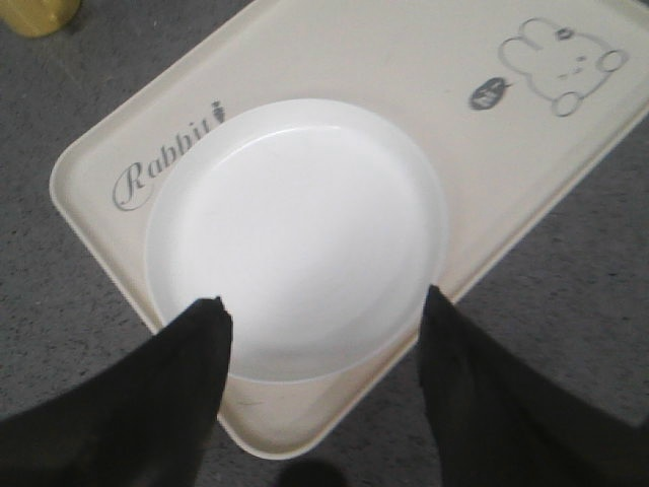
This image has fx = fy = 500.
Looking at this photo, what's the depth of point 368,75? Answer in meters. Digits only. 0.36
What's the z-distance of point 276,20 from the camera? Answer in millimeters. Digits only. 392
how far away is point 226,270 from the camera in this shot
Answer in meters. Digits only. 0.31
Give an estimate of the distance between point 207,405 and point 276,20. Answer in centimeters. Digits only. 35
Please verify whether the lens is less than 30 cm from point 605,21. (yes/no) no
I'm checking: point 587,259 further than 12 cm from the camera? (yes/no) yes
